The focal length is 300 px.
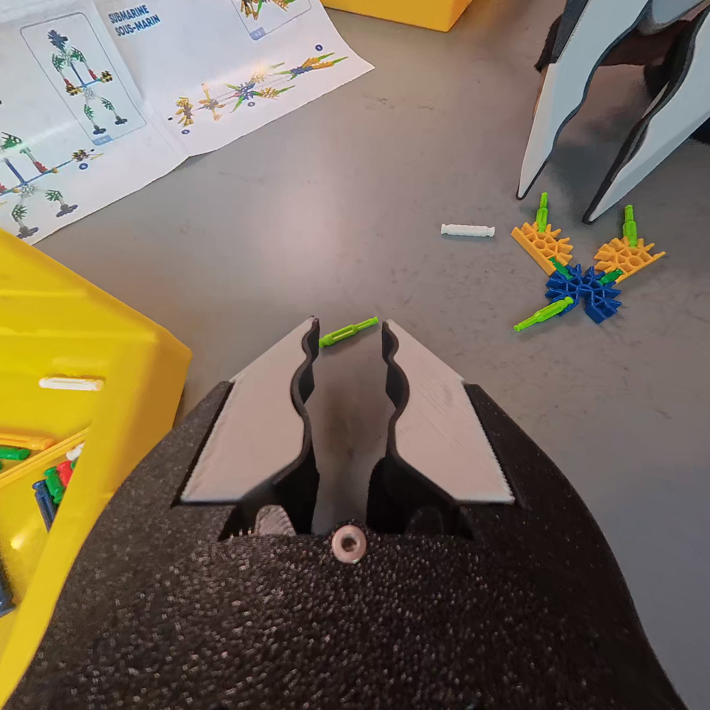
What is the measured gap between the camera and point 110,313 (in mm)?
110

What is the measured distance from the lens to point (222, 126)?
25.2cm

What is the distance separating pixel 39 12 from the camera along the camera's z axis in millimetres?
199

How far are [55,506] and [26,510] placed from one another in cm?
1.5

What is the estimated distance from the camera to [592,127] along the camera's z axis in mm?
227

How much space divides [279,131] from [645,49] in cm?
24.6

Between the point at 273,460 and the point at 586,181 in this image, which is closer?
the point at 273,460

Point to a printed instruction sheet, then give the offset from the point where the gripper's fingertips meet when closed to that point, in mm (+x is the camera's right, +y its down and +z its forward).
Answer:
[173, 76], offset (-158, -227, 106)

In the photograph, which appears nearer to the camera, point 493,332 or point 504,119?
point 493,332

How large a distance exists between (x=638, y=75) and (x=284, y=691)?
0.422 metres

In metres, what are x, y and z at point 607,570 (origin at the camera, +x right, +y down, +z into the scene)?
(0.045, 0.038, 0.053)

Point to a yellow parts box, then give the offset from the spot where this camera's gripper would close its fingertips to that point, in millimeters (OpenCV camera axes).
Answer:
(76, 384), offset (-152, 30, 10)

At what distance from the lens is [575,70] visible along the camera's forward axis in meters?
0.159

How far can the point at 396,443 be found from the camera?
0.076 meters

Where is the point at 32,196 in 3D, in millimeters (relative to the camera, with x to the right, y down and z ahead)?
(-245, -120, 227)

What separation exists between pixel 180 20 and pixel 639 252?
392 millimetres

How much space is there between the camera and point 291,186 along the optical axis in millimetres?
222

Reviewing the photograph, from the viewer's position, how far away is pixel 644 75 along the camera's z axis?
0.243 metres

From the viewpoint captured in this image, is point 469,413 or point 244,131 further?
point 244,131

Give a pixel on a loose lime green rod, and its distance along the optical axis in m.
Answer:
(347,332), 0.170 m
